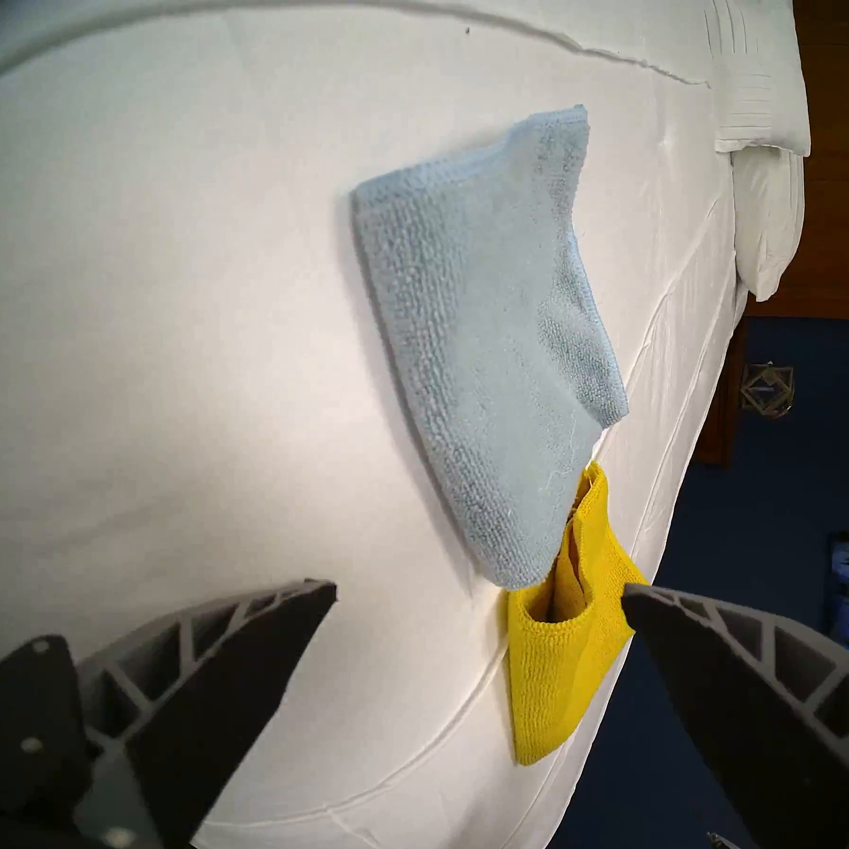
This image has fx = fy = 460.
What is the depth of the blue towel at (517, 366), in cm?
16.9
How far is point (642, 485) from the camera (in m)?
0.515
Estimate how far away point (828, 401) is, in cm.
176.2
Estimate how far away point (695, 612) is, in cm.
8.7
